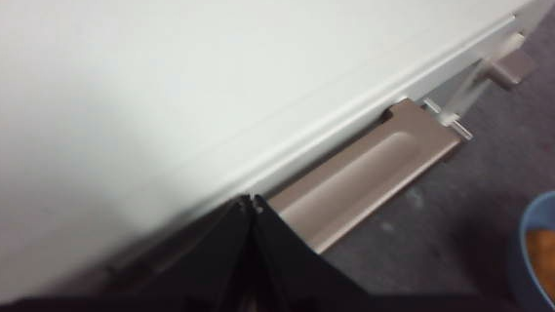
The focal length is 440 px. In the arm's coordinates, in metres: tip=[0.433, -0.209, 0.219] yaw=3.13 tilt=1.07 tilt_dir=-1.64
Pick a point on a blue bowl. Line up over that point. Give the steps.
Blue bowl: at (538, 215)
Going straight down, the gripper lands at: (253, 227)
Error right in the image ≈ 0.227 m
Error up in the image ≈ 0.102 m
Image right, in the arm's axes = (cos(yaw), sin(yaw)) = (cos(3.13), sin(3.13)) = (-1.000, 0.012)
Image up, in the arm's axes = (-sin(yaw), cos(yaw)) = (-0.012, -1.000)
Move = error right * image right + error up * image up = 0.227 * (-1.000, 0.012) + 0.102 * (-0.012, -1.000) = (-0.228, -0.099) m
Goal = tip + move = (0.433, -0.209) + (-0.228, -0.099) = (0.205, -0.308) m
Length of the move = sqrt((-0.228)^2 + (-0.099)^2) = 0.249 m
Already lined up (within 0.02 m)? 0.249 >= 0.02, so no
